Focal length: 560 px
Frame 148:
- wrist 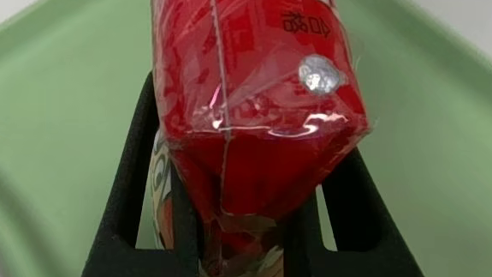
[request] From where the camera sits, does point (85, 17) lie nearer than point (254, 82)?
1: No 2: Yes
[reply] 1
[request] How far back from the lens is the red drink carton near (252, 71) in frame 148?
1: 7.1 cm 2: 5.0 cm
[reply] 1
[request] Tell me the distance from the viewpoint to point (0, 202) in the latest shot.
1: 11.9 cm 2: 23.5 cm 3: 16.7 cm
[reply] 3
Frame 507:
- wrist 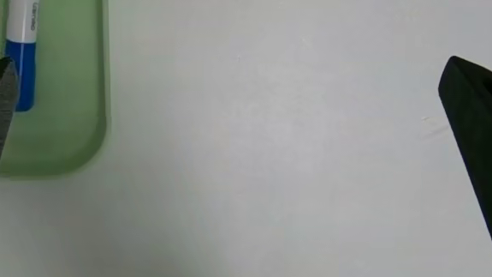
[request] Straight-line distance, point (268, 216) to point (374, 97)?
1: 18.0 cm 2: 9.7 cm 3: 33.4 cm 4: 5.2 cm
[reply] 2
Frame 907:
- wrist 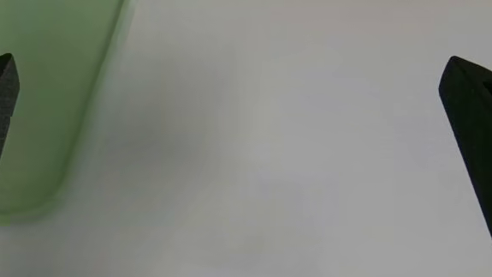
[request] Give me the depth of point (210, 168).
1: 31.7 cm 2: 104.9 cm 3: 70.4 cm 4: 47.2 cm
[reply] 1
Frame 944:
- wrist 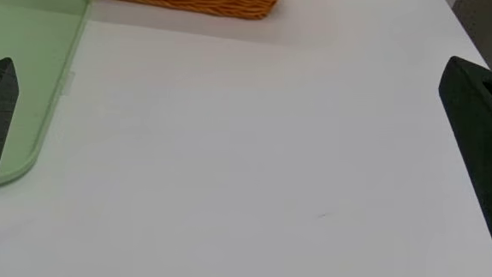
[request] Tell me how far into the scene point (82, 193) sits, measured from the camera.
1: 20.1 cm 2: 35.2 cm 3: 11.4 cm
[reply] 2
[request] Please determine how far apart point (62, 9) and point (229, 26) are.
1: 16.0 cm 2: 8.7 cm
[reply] 1
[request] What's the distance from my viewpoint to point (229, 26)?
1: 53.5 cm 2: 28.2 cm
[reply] 1
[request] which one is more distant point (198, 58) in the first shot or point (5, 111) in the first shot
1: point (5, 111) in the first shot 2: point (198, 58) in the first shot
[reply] 1
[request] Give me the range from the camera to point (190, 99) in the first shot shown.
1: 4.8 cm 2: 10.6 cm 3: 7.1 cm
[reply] 3
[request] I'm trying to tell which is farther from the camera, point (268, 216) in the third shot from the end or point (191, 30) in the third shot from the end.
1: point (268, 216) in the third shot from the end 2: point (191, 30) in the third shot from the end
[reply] 1
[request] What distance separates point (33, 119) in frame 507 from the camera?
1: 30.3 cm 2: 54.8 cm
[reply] 1
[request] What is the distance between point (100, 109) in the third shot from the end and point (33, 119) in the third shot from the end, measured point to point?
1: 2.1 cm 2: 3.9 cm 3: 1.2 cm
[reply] 2
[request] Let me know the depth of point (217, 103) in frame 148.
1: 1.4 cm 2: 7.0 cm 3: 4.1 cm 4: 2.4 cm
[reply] 2
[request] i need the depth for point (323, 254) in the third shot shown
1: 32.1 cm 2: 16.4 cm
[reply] 1
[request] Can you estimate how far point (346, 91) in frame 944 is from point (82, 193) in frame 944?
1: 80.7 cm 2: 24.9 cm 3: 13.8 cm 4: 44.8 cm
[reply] 2
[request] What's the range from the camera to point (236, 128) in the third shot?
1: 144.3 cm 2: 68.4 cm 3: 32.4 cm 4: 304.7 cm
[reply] 3
